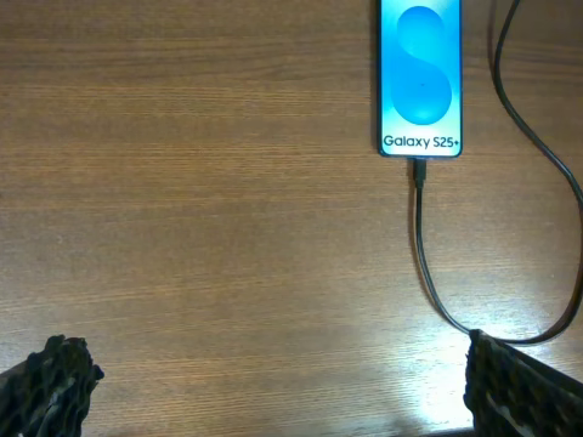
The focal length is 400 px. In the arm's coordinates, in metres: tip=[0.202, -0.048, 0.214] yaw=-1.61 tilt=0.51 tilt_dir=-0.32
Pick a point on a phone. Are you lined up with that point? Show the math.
Phone: at (420, 23)
Spot straight below the gripper: (237, 270)
Gap right in the image ≈ 0.152 m
Gap up in the image ≈ 0.210 m
Image right, in the arm's axes = (cos(yaw), sin(yaw)) = (cos(-1.61), sin(-1.61)) = (-0.039, -0.999)
Image up, in the arm's axes = (-sin(yaw), cos(yaw)) = (0.999, -0.039)
Move = gap right · image right + gap up · image up = 0.152 · (-0.039, -0.999) + 0.210 · (0.999, -0.039) = (0.204, -0.160) m
Goal = tip + move = (0.202, -0.048) + (0.204, -0.160) = (0.406, -0.208) m
Length of the move = √(0.204² + (-0.160)²) = 0.259 m
Lined up (within 0.02 m)? 0.259 ≥ 0.02, so no
